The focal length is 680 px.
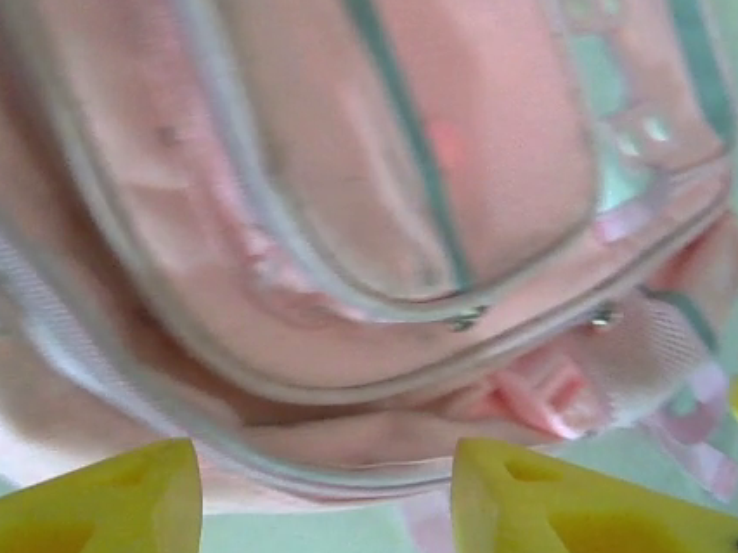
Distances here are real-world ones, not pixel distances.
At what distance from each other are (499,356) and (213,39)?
0.463ft

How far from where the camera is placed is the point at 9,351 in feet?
0.431

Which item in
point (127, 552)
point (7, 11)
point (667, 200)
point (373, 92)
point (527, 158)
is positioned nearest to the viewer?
point (127, 552)

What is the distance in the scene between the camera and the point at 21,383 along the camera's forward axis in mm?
134

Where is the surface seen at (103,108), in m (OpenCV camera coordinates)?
(-0.056, -0.035, 0.137)

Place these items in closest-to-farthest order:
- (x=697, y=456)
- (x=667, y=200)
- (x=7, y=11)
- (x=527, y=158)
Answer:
1. (x=7, y=11)
2. (x=527, y=158)
3. (x=667, y=200)
4. (x=697, y=456)

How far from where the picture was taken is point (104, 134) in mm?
137

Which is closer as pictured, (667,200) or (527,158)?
(527,158)

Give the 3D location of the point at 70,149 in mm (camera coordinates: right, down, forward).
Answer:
(-61, -26, 134)

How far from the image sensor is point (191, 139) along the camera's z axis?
145 mm

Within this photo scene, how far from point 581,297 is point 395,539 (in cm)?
11.9

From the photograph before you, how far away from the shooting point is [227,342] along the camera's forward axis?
6.18 inches

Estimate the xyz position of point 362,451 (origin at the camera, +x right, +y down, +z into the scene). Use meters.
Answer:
(-0.002, 0.047, 0.189)

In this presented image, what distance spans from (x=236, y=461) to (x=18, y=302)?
0.200 feet

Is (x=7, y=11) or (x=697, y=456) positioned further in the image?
(x=697, y=456)

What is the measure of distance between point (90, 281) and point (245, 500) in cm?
6.9

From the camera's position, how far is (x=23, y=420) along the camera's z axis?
0.444 ft

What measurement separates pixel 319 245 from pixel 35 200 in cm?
5.9

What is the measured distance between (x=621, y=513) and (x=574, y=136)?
0.579 feet

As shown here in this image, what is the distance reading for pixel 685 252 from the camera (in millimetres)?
337

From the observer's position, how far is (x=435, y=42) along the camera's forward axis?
0.198 m

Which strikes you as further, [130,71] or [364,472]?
[364,472]

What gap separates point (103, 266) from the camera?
14.1 centimetres
